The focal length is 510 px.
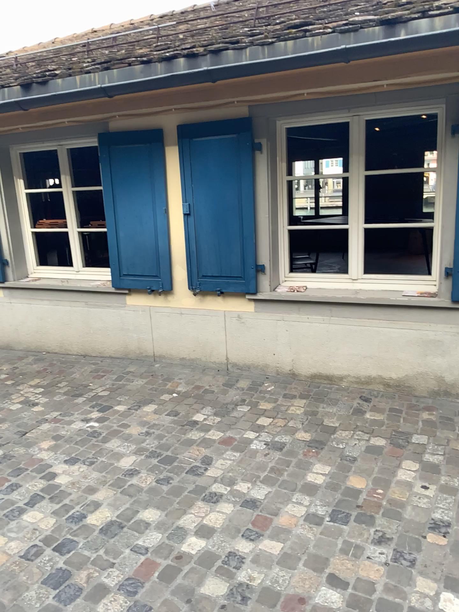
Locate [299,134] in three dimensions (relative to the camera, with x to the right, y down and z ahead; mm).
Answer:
(502, -1179, 3621)

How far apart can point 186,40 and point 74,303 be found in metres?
2.38

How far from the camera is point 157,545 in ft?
7.17

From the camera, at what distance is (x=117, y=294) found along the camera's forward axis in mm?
4332

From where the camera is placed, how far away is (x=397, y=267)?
3.64m

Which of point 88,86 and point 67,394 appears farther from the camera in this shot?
point 67,394

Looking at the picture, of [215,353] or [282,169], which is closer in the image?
[282,169]

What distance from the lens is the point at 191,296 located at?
13.2 feet

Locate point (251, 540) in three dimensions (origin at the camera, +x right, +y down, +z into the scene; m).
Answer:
(0.10, 1.04, 2.19)

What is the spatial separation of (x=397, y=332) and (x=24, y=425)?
8.44ft

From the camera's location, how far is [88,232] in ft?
15.1

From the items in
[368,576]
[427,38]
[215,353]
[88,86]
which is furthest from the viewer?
[215,353]

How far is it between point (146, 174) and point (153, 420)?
6.22ft

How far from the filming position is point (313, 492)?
8.15 ft

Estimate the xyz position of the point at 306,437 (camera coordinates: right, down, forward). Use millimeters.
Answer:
(459, 819, 3008)

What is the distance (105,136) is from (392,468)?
124 inches

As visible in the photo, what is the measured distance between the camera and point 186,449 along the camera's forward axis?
2.93 metres

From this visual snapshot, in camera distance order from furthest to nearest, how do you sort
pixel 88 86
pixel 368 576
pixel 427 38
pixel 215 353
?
pixel 215 353
pixel 88 86
pixel 427 38
pixel 368 576

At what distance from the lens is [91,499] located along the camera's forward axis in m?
2.51

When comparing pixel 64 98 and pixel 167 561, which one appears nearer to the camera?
pixel 167 561

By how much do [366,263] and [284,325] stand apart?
2.46 ft

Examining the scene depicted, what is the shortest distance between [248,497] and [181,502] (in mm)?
325

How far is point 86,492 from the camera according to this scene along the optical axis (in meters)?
2.57
